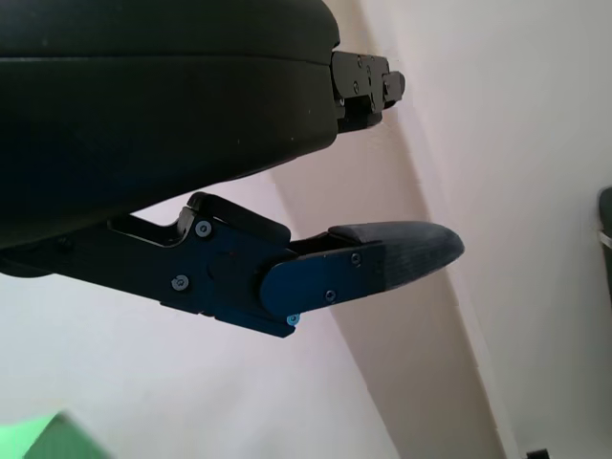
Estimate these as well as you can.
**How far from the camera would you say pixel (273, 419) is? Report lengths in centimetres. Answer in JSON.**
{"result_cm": 38.2}

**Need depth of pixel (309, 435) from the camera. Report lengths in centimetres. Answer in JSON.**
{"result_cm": 44.0}

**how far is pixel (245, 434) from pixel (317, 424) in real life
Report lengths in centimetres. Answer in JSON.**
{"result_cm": 16.5}

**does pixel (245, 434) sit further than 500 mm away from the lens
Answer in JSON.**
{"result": false}

